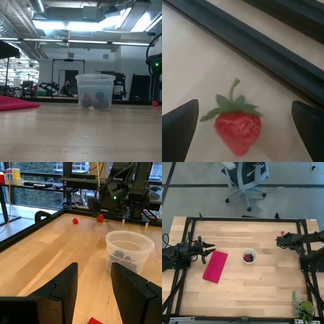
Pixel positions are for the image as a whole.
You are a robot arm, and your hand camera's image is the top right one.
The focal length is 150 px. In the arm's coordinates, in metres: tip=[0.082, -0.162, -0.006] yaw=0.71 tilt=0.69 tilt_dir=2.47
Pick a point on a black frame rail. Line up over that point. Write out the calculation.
Black frame rail: pixel (279, 58)
Spot straight below the gripper: (248, 106)
Offset right in the image ≈ 0.027 m
Offset up in the image ≈ 0.041 m
Image right, in the arm's axes = (cos(yaw), sin(yaw)) = (cos(0.71), sin(0.71)) = (0.758, 0.652)
Image up, in the arm's axes = (-sin(yaw), cos(yaw)) = (-0.652, 0.758)
Move = offset right × image right + offset up × image up = 0.027 × (0.758, 0.652) + 0.041 × (-0.652, 0.758) = (-0.006, 0.049) m
New position = tip + move = (0.082, -0.162) + (-0.006, 0.049) = (0.076, -0.113) m
Distance to move = √((-0.006)² + 0.049²) = 0.049 m
Lined up already (within 0.02 m)? 0.049 ≥ 0.02, so no
